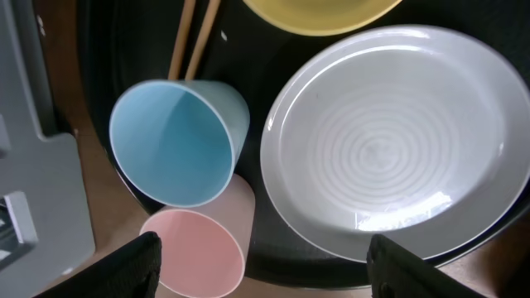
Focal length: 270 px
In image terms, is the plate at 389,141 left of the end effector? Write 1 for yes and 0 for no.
0

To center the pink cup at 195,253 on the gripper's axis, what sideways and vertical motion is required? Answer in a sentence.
It needs 2.1 inches left and 3.6 inches down.

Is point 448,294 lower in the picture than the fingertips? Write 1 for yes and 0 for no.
1.

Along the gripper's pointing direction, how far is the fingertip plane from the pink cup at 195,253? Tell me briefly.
About 3.3 inches.

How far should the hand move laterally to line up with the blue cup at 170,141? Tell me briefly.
Approximately 2.7 inches left.

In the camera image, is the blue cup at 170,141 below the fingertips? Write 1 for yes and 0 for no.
0.

